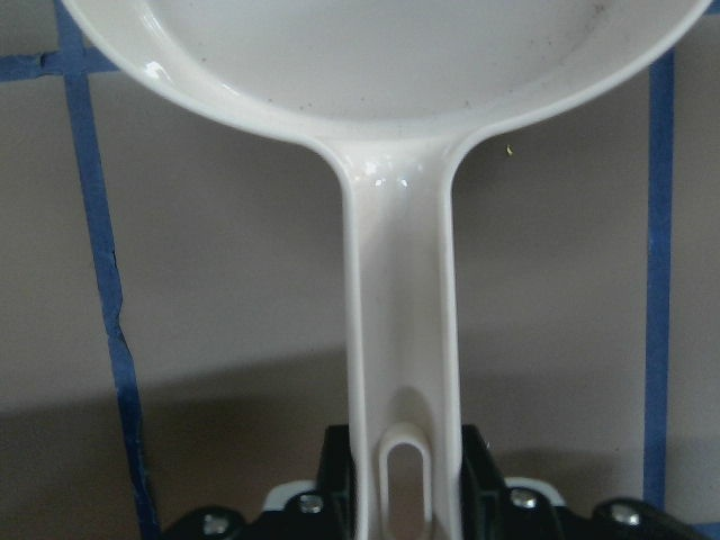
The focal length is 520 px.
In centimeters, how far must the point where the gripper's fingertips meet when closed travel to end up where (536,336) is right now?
9.7

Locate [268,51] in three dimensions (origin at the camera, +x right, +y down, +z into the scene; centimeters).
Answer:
(-3.6, -8.3, 19.8)

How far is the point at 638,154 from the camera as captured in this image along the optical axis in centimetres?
21.4

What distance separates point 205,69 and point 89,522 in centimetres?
21.1

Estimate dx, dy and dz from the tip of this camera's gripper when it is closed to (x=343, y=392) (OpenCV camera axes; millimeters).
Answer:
(-20, -4, 71)

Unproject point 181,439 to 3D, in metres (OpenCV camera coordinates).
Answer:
(-0.083, 0.078, 0.241)

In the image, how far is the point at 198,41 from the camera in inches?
7.66

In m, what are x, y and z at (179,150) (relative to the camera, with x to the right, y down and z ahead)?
(-0.076, -0.050, 0.218)

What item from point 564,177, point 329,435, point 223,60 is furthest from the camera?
point 564,177

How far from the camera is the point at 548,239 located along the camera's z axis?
22.1 cm

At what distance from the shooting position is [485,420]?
0.764 feet

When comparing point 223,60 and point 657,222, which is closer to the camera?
point 223,60

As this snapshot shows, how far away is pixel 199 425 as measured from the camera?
0.785 ft

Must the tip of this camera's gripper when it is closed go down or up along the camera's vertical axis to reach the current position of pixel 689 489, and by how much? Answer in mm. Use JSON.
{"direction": "down", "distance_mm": 42}

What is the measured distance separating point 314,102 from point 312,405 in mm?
129

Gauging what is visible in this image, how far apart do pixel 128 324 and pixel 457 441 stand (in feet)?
0.534

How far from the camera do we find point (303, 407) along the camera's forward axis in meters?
0.234

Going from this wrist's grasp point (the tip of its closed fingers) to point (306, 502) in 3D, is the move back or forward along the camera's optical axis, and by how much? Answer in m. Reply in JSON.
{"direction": "back", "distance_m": 0.047}

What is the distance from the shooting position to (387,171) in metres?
0.159

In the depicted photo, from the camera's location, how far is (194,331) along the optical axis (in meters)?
0.233

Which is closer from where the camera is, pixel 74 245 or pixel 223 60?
pixel 223 60

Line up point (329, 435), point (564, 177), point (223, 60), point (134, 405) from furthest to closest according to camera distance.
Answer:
point (134, 405)
point (564, 177)
point (223, 60)
point (329, 435)

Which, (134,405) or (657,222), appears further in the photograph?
(134,405)

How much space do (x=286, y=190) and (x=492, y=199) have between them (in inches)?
3.39

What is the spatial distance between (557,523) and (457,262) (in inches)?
5.19

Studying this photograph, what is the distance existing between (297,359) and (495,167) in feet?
0.389

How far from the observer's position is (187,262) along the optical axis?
22.8cm
